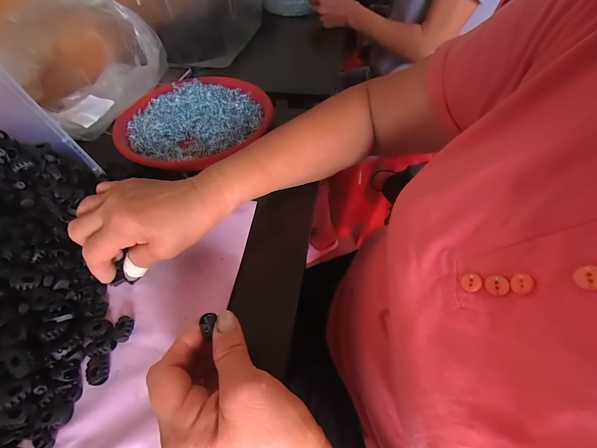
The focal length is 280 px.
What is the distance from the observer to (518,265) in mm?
167

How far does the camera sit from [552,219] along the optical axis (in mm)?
157

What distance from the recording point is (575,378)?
0.12m

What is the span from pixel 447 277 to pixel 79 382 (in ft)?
1.01

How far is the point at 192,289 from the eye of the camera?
0.28m

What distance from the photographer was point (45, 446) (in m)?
0.20

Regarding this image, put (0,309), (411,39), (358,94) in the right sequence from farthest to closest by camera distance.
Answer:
1. (411,39)
2. (358,94)
3. (0,309)

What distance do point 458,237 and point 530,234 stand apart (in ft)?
0.13

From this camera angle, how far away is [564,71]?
16.4 centimetres

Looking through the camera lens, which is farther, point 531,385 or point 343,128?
point 343,128

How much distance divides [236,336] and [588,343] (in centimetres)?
19.5

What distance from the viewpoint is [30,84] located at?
41.5 cm

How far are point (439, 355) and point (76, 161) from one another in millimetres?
431

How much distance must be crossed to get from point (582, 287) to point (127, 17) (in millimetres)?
667

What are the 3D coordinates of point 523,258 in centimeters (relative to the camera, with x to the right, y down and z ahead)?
(13.5, 2.0, 16.6)

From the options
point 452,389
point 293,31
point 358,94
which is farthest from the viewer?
point 293,31

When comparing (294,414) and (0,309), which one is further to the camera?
(0,309)

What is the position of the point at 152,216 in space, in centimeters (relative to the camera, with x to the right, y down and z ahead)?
(-12.1, -0.6, 22.8)

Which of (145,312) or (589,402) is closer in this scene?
(589,402)

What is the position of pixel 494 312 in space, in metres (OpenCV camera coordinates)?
(0.118, 0.053, 0.166)

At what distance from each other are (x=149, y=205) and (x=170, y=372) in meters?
0.13

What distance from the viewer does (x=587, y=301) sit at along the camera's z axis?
0.441 ft

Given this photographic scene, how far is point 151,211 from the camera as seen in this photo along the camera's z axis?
0.23 m
